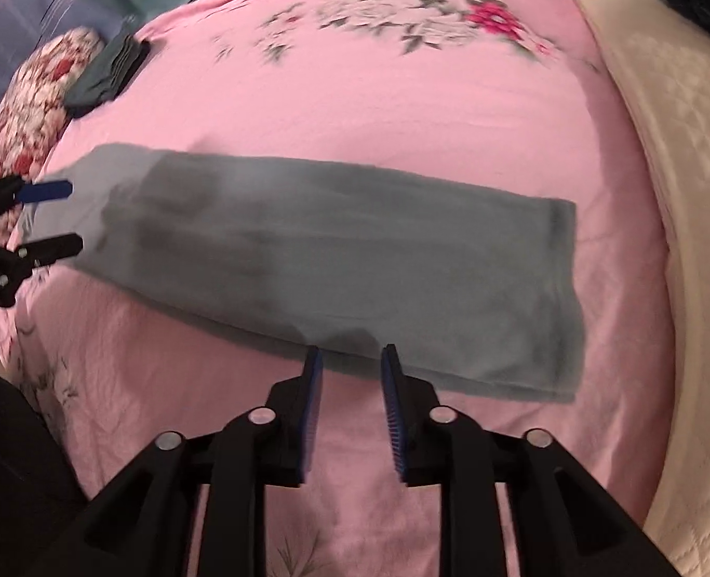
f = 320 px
**Question:** Give me the direct distance from the point at (x=385, y=21) to the point at (x=330, y=158). In mm, please. Return JSON.
**Answer:** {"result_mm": 208}

**Question:** Looking at this photo, what's the depth of the point at (x=570, y=360), in mm? Return JSON.
**Answer:** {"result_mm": 126}

**Question:** I need the actual distance from the point at (x=590, y=133) to the point at (x=597, y=387), not the on-screen one. In mm, please. Return JSON.
**Answer:** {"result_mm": 193}

**Question:** Kindly provide the distance between the point at (x=464, y=45) and the point at (x=570, y=360). In mm, please. Return JSON.
**Answer:** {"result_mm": 272}

**Question:** the depth at the point at (x=464, y=45), in mm? Return JSON.
**Answer:** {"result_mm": 217}

**Question:** For the point at (x=385, y=21) and the point at (x=330, y=158), whose distance to the camera is larger? Return JSON.
**Answer:** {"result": "point at (x=385, y=21)"}

**Question:** depth of the point at (x=597, y=387)
In mm, please. Return JSON.
**Answer:** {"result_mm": 120}

